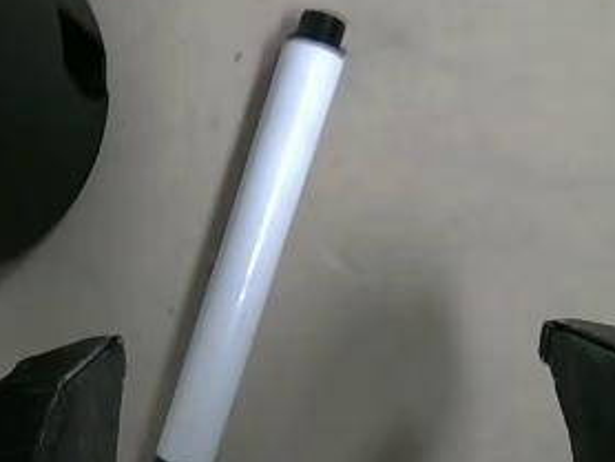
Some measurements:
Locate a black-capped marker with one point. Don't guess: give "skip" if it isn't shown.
(x=235, y=315)

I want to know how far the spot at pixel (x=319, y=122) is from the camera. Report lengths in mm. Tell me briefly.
Somewhere near 127 millimeters.

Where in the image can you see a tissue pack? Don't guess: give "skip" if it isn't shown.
skip

